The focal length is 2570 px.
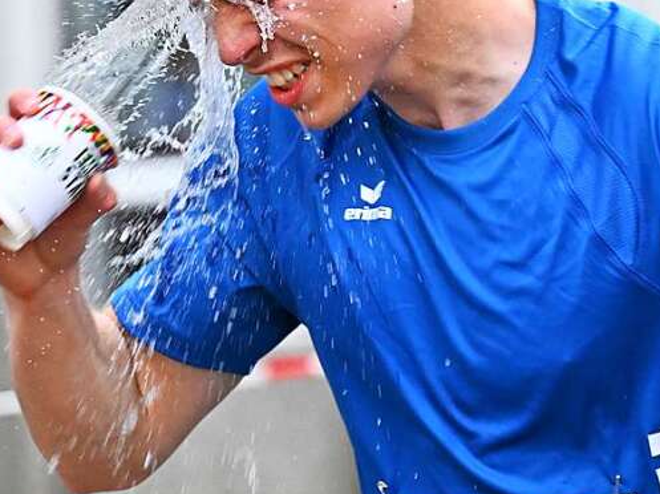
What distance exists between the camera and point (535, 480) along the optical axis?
296 cm

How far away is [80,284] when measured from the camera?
3.18 metres

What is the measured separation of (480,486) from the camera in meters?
2.99

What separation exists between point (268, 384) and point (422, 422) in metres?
5.76

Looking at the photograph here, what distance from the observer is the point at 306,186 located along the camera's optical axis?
314 centimetres

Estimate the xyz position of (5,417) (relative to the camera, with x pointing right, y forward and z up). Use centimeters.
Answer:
(-102, 812, -54)

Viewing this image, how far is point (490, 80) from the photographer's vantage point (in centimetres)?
301

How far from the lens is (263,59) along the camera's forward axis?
113 inches

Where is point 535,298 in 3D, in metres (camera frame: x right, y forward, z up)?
(0.23, 2.93, -0.06)

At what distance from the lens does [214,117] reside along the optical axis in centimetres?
334

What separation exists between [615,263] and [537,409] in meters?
0.19

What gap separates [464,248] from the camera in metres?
2.98

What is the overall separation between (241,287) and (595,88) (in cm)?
57

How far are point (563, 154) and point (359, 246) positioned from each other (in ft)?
0.93

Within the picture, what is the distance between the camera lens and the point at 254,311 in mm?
3269

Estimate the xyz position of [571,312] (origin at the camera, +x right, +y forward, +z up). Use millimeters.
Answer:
(274, 2910, -75)

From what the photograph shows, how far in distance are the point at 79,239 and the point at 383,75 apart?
1.44ft

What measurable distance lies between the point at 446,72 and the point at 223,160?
373mm
